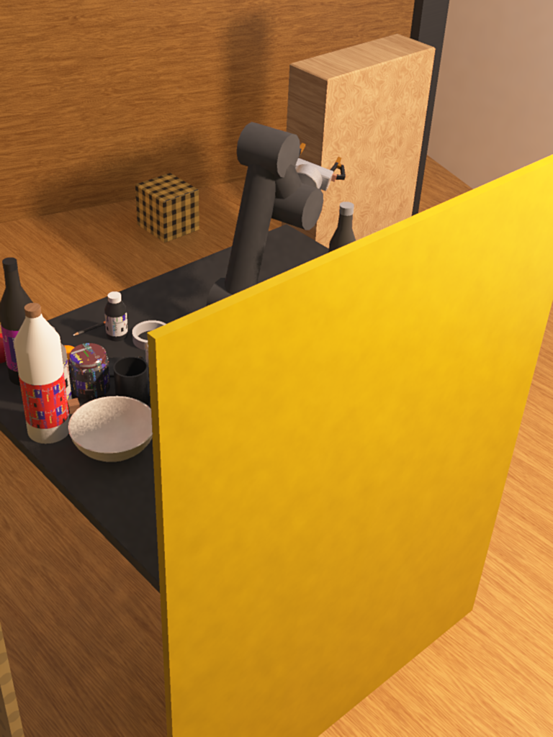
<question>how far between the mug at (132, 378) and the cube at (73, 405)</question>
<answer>The mug at (132, 378) and the cube at (73, 405) are 15 centimeters apart.</answer>
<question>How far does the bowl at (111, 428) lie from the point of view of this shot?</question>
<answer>The range from the camera to the bowl at (111, 428) is 203 centimeters.</answer>
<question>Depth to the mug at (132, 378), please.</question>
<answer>The camera depth at the mug at (132, 378) is 203 centimeters.</answer>
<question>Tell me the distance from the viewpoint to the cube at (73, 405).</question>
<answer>The cube at (73, 405) sits 206 centimeters from the camera.</answer>
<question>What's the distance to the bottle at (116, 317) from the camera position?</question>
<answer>Seen from the camera, the bottle at (116, 317) lies at a depth of 225 centimeters.</answer>
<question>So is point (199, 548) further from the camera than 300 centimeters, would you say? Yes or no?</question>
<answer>No</answer>
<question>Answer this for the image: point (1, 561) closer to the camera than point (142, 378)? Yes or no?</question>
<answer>No</answer>
